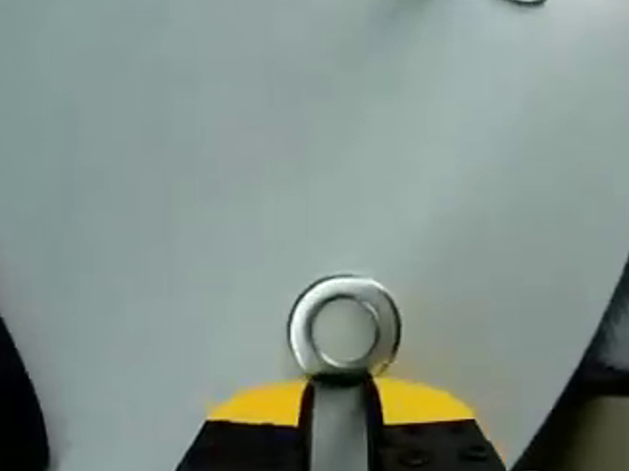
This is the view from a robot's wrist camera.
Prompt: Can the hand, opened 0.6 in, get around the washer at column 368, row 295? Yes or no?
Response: No.

